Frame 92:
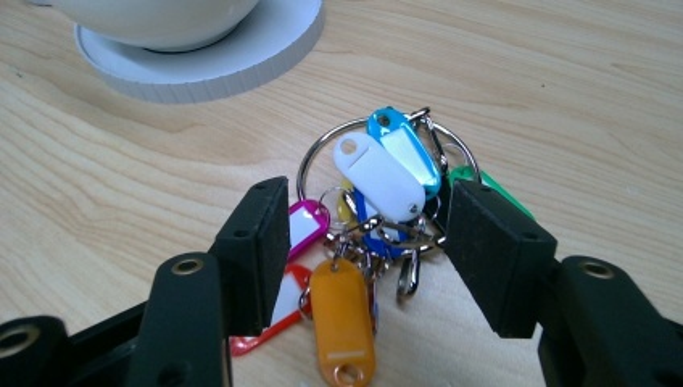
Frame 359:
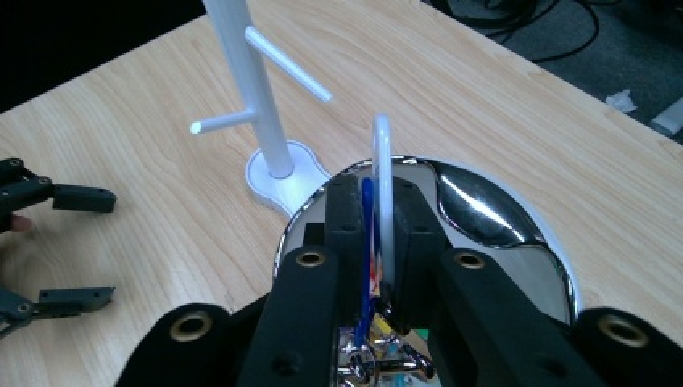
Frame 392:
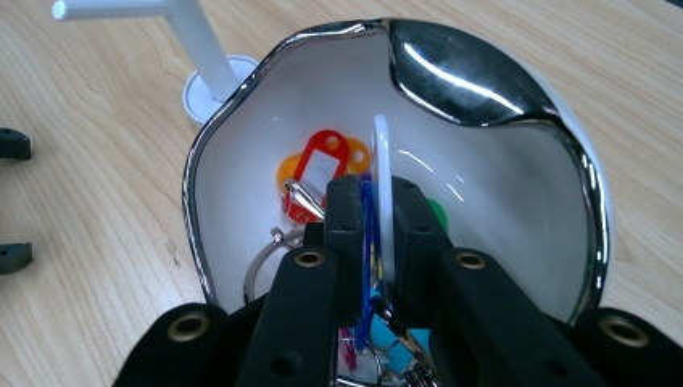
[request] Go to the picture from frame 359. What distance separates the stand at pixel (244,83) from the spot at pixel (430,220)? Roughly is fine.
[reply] 154mm
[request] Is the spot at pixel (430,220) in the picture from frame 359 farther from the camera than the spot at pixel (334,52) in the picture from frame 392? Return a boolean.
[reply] false
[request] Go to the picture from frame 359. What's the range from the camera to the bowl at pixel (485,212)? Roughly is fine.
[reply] 135mm
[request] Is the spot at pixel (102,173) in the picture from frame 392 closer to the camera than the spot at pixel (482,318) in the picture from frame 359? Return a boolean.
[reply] false
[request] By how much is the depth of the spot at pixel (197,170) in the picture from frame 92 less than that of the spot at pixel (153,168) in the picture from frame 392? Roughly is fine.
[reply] 43mm
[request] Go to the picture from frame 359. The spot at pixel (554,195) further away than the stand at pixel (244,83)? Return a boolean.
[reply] true
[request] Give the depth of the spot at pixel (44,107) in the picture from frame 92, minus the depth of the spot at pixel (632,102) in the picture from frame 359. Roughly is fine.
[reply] -922mm
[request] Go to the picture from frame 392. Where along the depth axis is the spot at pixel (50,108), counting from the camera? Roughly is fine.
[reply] 258mm
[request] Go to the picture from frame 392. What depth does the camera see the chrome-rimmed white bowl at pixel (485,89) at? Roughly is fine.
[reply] 84mm
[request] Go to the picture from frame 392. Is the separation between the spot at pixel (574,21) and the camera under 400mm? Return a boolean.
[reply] true
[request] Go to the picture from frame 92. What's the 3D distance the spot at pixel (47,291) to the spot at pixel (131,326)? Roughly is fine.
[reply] 128mm
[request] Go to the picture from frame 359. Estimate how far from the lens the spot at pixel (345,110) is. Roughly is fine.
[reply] 328mm
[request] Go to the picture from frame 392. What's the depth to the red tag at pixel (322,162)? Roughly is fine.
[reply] 155mm
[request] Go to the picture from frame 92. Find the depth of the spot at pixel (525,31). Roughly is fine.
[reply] 240mm
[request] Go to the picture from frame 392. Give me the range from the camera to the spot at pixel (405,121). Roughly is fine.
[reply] 147mm
